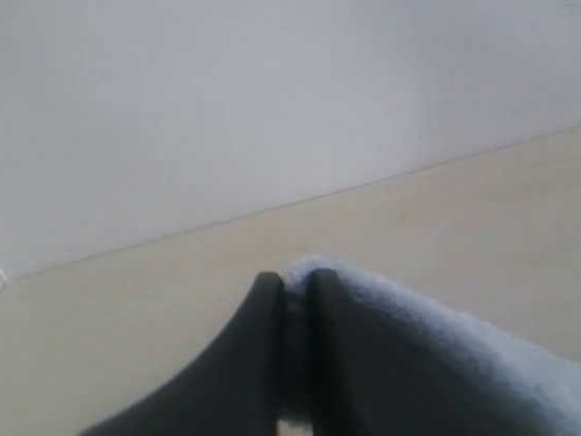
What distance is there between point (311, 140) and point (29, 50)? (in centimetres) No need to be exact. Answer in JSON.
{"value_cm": 32}
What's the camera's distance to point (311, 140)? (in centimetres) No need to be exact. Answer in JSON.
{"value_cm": 62}
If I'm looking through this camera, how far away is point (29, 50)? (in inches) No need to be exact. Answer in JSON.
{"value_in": 21}
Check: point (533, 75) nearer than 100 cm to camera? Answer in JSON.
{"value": true}
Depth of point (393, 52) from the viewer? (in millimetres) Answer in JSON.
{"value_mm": 554}
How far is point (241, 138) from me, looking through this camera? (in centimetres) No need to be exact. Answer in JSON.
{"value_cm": 62}
